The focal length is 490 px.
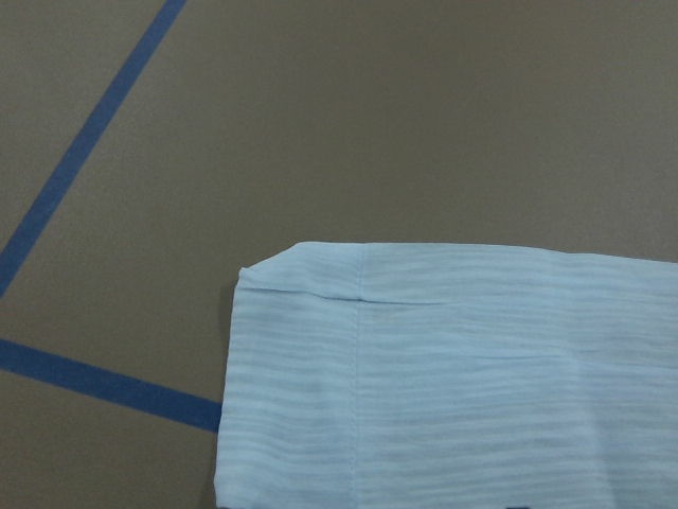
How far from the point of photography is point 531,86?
261mm

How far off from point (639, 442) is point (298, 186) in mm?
167

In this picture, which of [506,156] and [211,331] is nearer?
[211,331]

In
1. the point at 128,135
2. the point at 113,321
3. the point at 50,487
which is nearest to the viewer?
the point at 50,487

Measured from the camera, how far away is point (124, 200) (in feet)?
0.685

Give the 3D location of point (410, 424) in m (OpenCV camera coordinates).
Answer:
(0.025, 0.059, 0.174)

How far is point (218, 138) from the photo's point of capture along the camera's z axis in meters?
0.227

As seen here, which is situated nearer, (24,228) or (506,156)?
(24,228)

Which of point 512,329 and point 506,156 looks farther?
point 506,156

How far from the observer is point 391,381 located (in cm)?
18.0

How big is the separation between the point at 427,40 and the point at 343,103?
6.8 centimetres

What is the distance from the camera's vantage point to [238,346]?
0.182m

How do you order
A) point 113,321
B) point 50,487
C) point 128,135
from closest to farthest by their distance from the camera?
point 50,487 → point 113,321 → point 128,135

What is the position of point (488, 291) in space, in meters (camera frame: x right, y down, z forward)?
(0.061, 0.014, 0.202)

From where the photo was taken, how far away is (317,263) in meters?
0.198

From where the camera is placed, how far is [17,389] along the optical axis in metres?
0.175

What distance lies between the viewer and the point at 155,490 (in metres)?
0.166

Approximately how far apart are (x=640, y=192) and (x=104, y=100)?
258mm

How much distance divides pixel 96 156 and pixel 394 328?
15.0 cm

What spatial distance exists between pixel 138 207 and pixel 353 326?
10.4 centimetres

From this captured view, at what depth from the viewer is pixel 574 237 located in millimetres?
220

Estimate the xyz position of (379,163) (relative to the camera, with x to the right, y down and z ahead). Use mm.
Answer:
(19, -43, 229)

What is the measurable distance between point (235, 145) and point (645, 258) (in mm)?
191
